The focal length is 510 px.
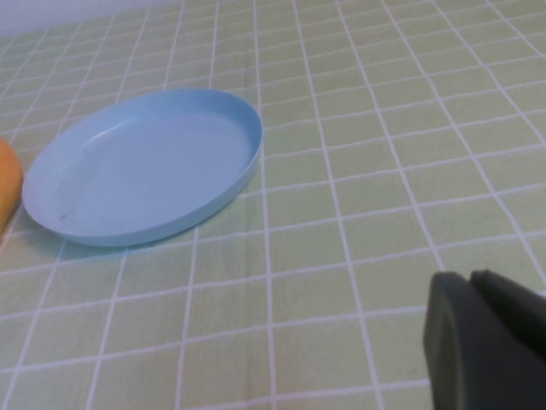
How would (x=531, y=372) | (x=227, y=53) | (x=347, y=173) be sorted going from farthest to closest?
(x=227, y=53)
(x=347, y=173)
(x=531, y=372)

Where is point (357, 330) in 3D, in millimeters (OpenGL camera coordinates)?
(48, -63, -268)

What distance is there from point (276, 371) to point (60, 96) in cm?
38.9

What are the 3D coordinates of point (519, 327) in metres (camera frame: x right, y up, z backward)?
(0.044, -0.020, -0.091)

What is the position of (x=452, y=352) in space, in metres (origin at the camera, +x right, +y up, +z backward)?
(0.036, -0.027, -0.099)

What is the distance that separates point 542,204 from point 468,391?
11.34 inches

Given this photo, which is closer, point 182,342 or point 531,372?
point 531,372

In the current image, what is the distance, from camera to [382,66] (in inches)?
18.59

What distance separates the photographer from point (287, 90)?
46.2cm

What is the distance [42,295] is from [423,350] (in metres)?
0.223

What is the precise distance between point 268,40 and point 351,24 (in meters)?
0.091

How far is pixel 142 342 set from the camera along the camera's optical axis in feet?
0.918

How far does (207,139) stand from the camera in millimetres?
418

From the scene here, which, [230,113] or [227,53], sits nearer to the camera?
[230,113]

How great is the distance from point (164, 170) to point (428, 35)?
296 millimetres

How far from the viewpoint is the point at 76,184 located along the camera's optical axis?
0.397m

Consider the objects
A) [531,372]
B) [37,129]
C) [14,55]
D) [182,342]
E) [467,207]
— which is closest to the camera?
[531,372]

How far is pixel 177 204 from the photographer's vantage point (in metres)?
0.362

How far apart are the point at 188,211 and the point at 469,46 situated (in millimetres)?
311

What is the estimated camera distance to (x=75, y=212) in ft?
1.218

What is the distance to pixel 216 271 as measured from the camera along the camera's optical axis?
311 millimetres

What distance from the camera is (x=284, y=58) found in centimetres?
51.0

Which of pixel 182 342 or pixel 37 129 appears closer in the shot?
pixel 182 342
